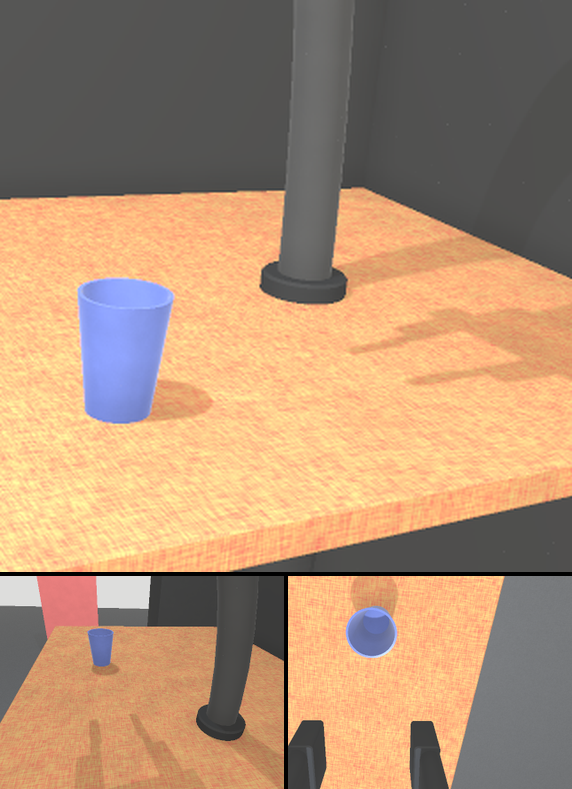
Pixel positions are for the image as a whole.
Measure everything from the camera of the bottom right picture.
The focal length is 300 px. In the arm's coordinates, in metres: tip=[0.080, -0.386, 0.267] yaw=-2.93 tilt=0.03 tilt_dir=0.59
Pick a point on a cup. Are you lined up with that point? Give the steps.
Cup: pixel (371, 632)
Spot straight below the gripper: (389, 618)
Error right in the picture ≈ -0.033 m
Error up in the picture ≈ -0.033 m
Picture right, in the arm's axes = (cos(yaw), sin(yaw)) = (cos(-2.93), sin(-2.93)) = (-0.978, -0.210)
Picture up, in the arm's axes = (-sin(yaw), cos(yaw)) = (0.210, -0.978)
Move = error right * picture right + error up * picture up = -0.033 * (-0.978, -0.210) + (-0.033) * (0.210, -0.978) = (0.025, 0.039) m
New position = tip + move = (0.080, -0.386) + (0.025, 0.039) = (0.105, -0.347) m
Distance to move = sqrt(0.025^2 + 0.039^2) = 0.046 m
Lined up (within 0.02 m)? 0.046 >= 0.02, so no
